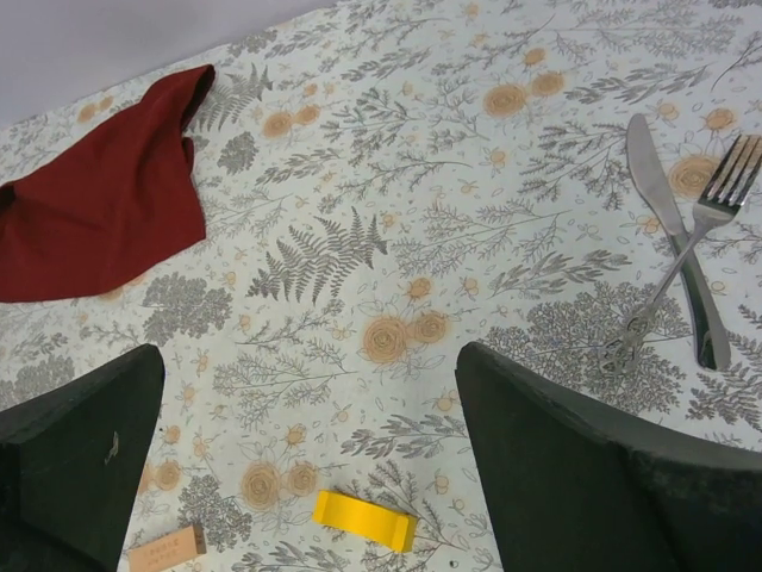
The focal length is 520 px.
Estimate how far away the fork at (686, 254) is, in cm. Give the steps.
True size ≈ 21.7 cm
Opposite edges: (613, 372), (760, 137)
Size in the image = √((760 − 613)² + (372 − 137)²) = 277 px
Distance = focal length × true size ÷ size in the image = 520 × 21.7 ÷ 277 = 40.7 cm
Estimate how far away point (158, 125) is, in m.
0.674
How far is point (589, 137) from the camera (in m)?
0.451
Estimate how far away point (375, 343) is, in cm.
46.5
